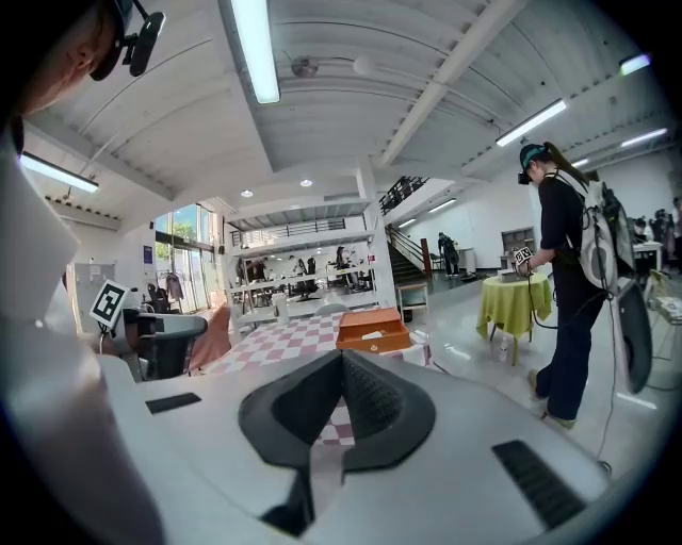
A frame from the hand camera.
The spot at pixel 470,262 is how far from the camera (m)?
Answer:
3.93 meters
The spot at pixel 262,162 is how far from the camera (m)?
Answer:
1.91 meters
The spot at pixel 245,201 is how far from the camera (m)?
Answer:
6.77 meters
The spot at pixel 467,306 is how far from the camera (m)?
Answer:
2.55 meters
The spot at pixel 329,282 is how far from the camera (m)?
Answer:
7.48 meters
